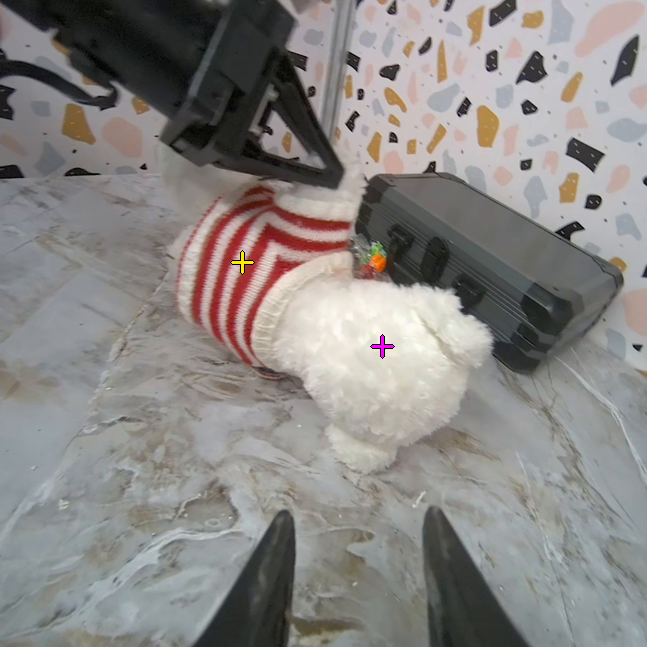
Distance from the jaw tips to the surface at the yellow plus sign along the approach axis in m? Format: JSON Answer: {"answer_m": 0.183}
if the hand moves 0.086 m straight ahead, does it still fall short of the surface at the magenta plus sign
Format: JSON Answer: {"answer": true}
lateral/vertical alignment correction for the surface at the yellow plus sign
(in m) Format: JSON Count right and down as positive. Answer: {"right_m": -0.079, "down_m": -0.005}
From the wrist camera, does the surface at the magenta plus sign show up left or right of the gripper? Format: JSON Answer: {"answer": "right"}
